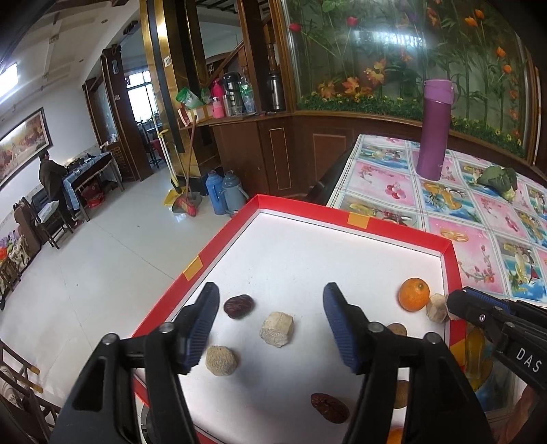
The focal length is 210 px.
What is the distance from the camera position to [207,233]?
159.3 centimetres

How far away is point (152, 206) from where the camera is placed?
2153mm

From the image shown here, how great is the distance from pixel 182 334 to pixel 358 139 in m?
0.634

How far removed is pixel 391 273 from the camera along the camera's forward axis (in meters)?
0.194

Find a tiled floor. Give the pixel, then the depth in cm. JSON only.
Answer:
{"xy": [103, 266], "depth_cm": 144.8}

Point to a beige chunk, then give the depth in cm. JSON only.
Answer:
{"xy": [277, 330], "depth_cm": 14.0}

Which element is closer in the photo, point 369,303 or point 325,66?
point 369,303

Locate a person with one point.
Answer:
(50,177)

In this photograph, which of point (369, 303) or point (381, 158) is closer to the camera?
point (369, 303)

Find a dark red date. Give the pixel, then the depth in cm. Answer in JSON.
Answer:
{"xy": [239, 306], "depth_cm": 17.0}

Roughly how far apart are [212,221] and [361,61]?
1621 mm

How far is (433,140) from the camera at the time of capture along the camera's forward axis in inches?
11.96

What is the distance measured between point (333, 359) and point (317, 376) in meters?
0.019

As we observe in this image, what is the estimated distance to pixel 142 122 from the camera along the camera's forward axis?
2792 mm

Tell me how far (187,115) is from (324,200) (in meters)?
1.762

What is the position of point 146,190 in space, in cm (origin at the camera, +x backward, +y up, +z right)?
(-257.9, 57.3, -176.2)

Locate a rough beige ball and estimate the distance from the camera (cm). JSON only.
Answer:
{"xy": [221, 361], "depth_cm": 13.2}

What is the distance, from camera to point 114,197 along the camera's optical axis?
108.05 inches

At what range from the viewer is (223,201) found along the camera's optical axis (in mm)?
1653

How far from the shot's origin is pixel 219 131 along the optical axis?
4.739 feet

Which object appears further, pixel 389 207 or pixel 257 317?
pixel 389 207

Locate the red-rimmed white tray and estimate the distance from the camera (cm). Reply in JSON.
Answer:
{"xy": [393, 230], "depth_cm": 21.7}

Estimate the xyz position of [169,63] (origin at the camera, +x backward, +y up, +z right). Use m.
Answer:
(-1.259, 1.488, -0.904)
